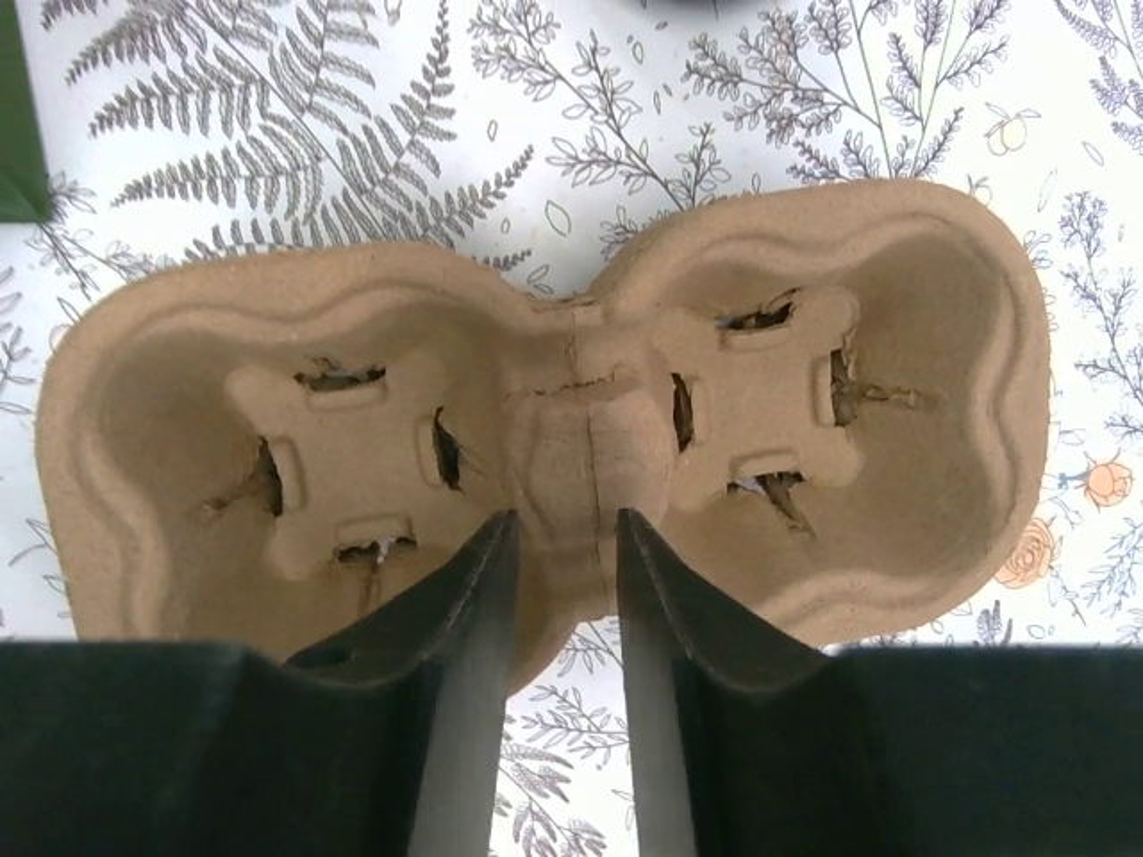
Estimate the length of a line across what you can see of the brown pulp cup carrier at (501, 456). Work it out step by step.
True size ≈ 20.7 cm
Edge pixels: (48, 513), (1048, 389)
Size in the image = sqrt((1048 - 48)^2 + (513 - 389)^2) = 1008 px
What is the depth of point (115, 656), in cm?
3.4
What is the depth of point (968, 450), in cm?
15.9
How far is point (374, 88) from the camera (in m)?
0.187
